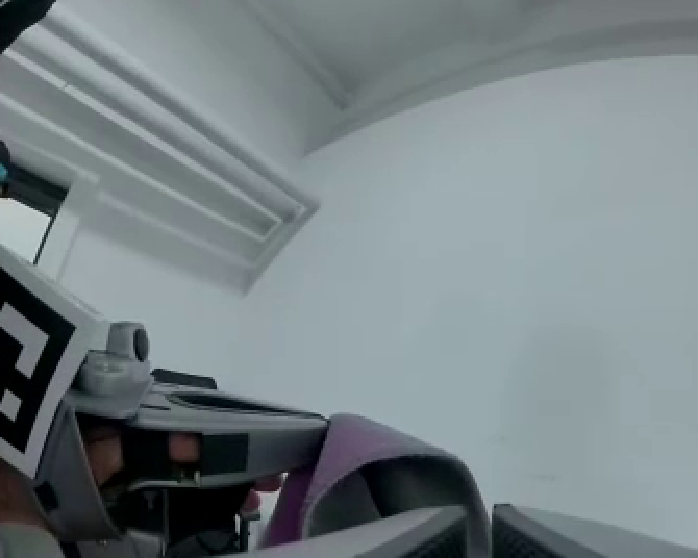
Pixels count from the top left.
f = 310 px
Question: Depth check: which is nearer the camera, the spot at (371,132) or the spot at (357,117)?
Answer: the spot at (371,132)

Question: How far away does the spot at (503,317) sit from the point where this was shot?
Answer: 0.77 meters

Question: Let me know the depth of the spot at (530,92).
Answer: 1.06 meters

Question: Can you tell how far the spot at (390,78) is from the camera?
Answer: 2.12 meters

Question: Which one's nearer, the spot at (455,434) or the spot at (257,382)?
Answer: the spot at (455,434)

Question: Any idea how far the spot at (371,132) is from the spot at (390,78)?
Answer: 0.77 meters

